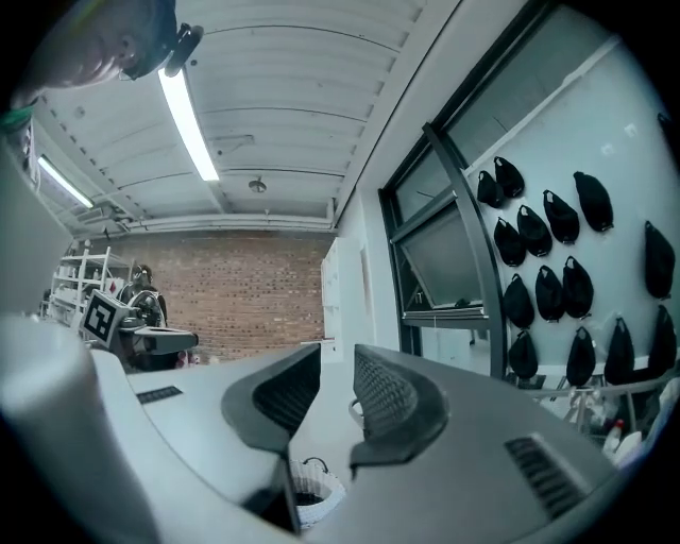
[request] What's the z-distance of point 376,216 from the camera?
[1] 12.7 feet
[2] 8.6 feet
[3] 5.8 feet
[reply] [3] 5.8 feet
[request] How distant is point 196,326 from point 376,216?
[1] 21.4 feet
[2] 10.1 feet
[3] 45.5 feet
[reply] [2] 10.1 feet
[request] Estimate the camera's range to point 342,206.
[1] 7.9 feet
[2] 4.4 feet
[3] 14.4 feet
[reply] [1] 7.9 feet
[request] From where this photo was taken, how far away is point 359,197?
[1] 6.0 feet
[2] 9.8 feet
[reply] [1] 6.0 feet
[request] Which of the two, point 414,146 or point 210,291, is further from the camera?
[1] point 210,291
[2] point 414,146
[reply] [1] point 210,291
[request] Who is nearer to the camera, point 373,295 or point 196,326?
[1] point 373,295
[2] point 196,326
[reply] [1] point 373,295
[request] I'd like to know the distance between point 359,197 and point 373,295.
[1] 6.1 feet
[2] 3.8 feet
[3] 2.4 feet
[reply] [2] 3.8 feet
